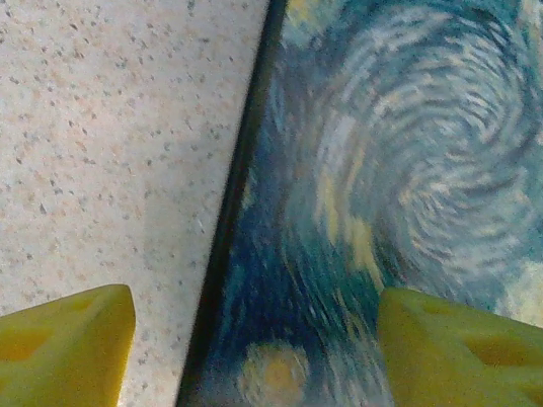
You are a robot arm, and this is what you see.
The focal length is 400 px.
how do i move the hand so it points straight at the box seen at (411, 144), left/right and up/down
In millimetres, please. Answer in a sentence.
Move 70 millimetres right and 0 millimetres up.
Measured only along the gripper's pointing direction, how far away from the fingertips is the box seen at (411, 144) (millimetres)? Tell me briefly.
About 95 millimetres, forward only.
